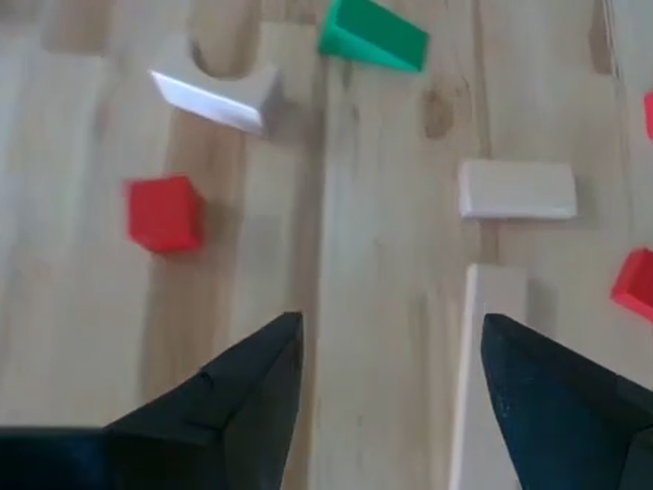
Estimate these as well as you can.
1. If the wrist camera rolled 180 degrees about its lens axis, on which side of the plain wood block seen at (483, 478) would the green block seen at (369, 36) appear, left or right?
Right
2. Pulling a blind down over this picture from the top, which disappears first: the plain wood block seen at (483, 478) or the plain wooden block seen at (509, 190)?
The plain wooden block
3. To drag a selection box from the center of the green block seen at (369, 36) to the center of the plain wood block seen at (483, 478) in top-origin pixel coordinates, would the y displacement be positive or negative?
Positive
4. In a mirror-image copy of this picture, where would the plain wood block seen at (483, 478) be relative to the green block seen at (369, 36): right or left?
Left
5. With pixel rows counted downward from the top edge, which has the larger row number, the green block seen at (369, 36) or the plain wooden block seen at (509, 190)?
The plain wooden block
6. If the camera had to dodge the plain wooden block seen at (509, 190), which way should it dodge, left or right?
Left
